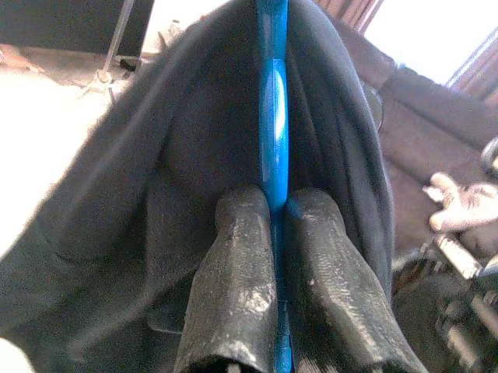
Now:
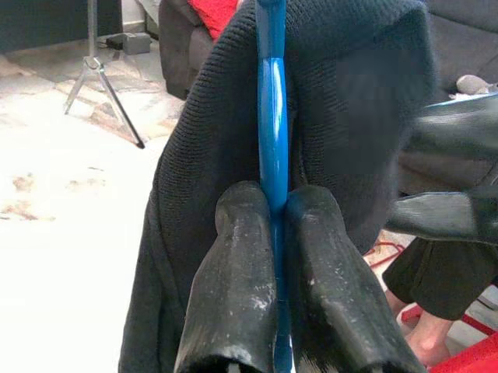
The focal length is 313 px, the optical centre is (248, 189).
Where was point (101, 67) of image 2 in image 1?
[111, 82]
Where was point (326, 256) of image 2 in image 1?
on the gripper
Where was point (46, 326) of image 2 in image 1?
out of view
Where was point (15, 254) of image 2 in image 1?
out of view
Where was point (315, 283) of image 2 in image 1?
on the gripper
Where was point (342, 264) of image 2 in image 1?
on the gripper
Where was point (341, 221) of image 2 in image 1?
on the gripper
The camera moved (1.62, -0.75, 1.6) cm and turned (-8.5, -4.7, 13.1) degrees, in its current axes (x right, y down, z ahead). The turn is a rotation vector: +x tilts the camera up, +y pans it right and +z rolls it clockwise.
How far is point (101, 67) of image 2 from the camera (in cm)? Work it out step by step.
Same point in image 1: (111, 82)
Lens distortion: small
Without the rotation = (111, 82) rotated by (8.5, 4.7, -13.1) degrees = (108, 65)
Disparity in x = 108 - 101 = 7 px, too small to triangulate
Depth by eye ≈ 105.5 cm
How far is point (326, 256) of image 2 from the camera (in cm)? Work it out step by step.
Same point in image 1: it moves with the camera, so can't triangulate
Depth by eye ≈ 6.2 cm
